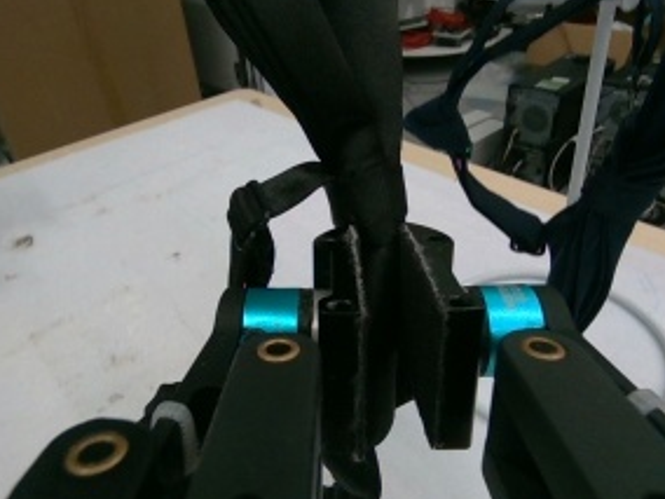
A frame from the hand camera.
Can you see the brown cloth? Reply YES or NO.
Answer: NO
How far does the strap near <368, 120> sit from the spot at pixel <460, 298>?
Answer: 1.6in
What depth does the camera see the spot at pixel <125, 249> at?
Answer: 17.0in
